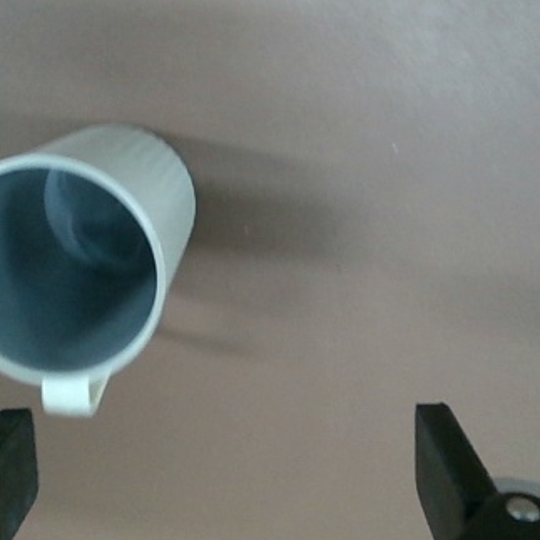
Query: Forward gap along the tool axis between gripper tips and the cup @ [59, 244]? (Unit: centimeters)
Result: Around 14.5 centimeters to go.
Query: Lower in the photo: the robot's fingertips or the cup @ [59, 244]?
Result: The robot's fingertips are lower in the photo.
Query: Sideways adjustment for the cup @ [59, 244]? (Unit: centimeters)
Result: Best guess: 8.7 centimeters left.
